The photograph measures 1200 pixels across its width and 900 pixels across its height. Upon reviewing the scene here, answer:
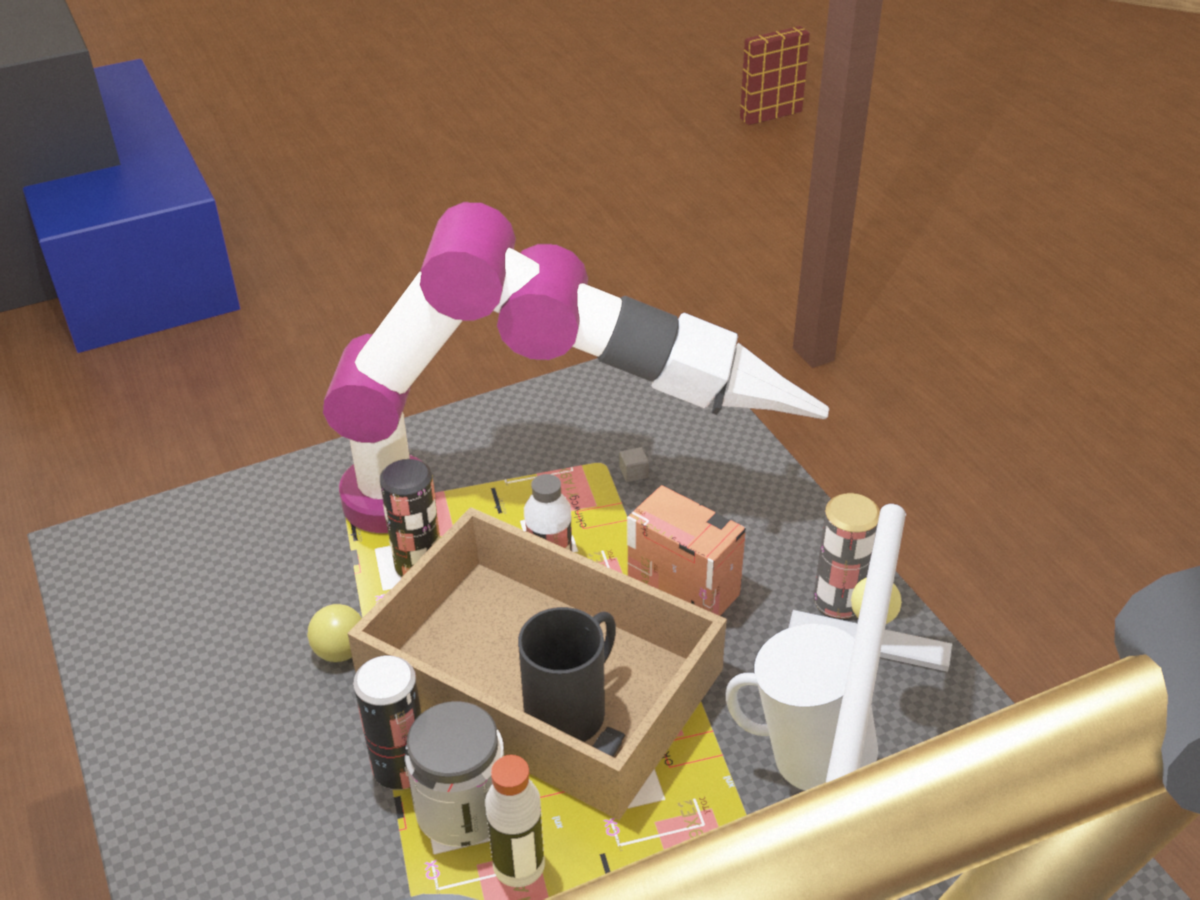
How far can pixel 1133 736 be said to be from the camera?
632 millimetres

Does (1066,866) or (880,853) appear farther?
(1066,866)

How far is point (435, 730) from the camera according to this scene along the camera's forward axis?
1131mm

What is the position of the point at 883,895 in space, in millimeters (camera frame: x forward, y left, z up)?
(657, -140, -221)

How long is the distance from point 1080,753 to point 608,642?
681 millimetres

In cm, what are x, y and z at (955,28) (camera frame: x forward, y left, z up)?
(396.6, -106.3, 126.1)

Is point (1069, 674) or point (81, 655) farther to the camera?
point (1069, 674)

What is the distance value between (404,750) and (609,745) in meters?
0.191

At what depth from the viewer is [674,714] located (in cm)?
122.4

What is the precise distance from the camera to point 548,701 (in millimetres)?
1202

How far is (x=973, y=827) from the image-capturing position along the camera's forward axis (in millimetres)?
643

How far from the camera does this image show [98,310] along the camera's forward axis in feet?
9.101

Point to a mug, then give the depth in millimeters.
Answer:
(560, 650), 1267 millimeters

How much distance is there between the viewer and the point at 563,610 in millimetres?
1229

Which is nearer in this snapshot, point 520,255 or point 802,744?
point 802,744

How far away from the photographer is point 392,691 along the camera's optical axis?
1.131 metres

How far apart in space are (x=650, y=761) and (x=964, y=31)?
3307 millimetres

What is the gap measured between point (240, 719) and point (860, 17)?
1598mm
